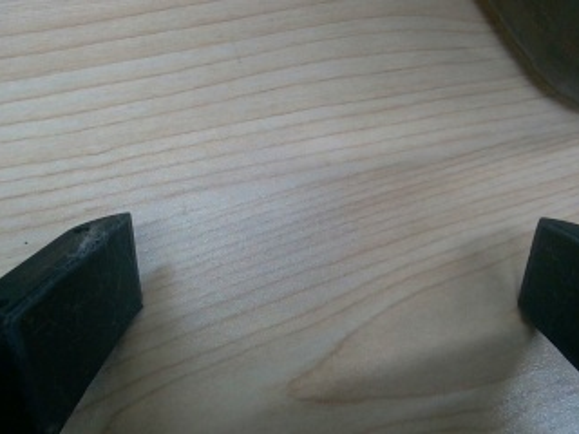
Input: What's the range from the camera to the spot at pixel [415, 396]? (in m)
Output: 0.087
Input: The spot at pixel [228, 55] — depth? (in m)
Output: 0.131
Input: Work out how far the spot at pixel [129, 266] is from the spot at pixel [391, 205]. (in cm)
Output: 6.8
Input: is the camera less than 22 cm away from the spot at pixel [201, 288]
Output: yep
